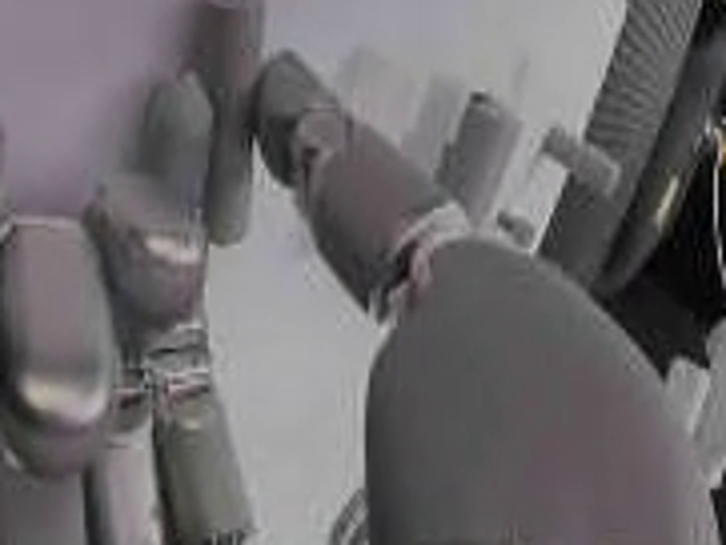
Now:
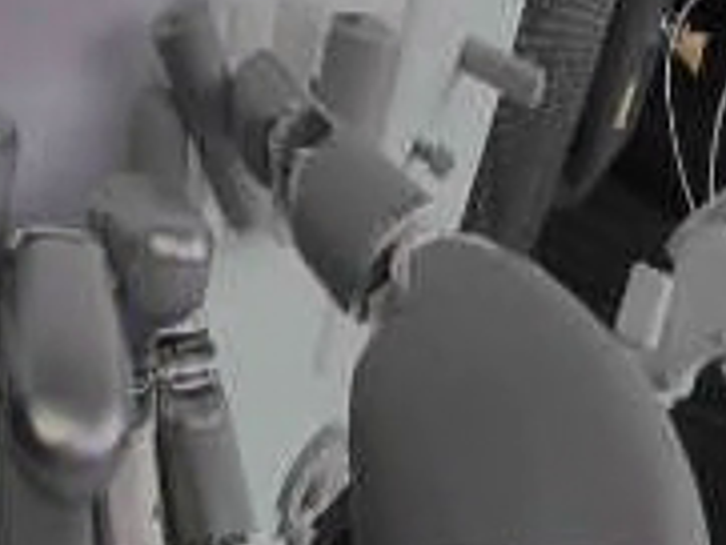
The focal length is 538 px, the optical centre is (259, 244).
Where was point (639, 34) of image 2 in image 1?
[685, 134]
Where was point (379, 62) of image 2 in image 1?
[499, 141]
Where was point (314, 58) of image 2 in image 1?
[444, 124]
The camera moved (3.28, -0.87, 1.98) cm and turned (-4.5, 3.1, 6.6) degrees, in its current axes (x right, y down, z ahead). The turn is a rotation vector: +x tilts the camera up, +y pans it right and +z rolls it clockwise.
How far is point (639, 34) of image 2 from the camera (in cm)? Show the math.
Same point in image 1: (685, 134)
Lens distortion: too large to triangulate
Depth ≈ 117.6 cm
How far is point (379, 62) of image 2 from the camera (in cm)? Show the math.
Same point in image 1: (499, 141)
Lens distortion: too large to triangulate
Depth ≈ 15.4 cm
